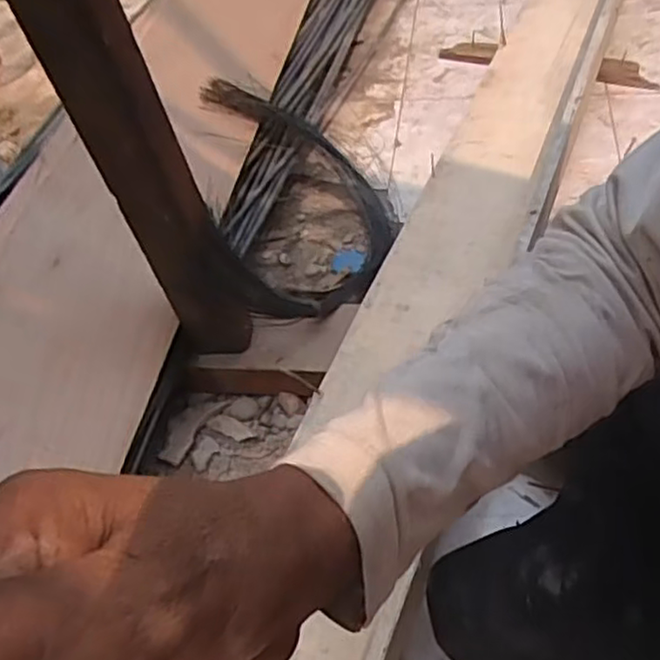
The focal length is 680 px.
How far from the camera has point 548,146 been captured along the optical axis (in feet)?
3.50

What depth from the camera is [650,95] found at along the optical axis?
1247 mm

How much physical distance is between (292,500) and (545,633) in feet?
1.32

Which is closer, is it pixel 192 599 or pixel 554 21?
pixel 192 599

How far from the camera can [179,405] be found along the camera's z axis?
94.2 centimetres

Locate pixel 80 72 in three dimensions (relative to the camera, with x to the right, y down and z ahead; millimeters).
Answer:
(-209, -219, 628)

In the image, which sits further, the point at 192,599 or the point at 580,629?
the point at 580,629

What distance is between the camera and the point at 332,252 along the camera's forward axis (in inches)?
43.04

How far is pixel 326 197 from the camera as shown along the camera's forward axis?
119.2 centimetres

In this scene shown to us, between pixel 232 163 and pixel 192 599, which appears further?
pixel 232 163

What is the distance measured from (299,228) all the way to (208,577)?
101.4cm

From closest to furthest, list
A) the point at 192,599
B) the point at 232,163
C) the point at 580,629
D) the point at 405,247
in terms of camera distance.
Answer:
1. the point at 192,599
2. the point at 580,629
3. the point at 405,247
4. the point at 232,163

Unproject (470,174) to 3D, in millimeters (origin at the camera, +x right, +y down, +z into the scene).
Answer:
(223, -244, 1056)

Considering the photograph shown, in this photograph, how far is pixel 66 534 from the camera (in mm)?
167

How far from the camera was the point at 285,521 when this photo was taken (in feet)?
0.65

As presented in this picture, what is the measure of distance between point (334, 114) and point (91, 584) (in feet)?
4.04

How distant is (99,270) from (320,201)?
469mm

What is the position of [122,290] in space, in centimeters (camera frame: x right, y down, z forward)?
(-23.6, -4.4, 83.2)

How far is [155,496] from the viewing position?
0.581ft

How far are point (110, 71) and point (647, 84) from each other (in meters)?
1.05

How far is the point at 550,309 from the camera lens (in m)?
0.30

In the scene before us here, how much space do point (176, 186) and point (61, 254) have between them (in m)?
0.17

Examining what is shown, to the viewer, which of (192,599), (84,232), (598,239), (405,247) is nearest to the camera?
(192,599)
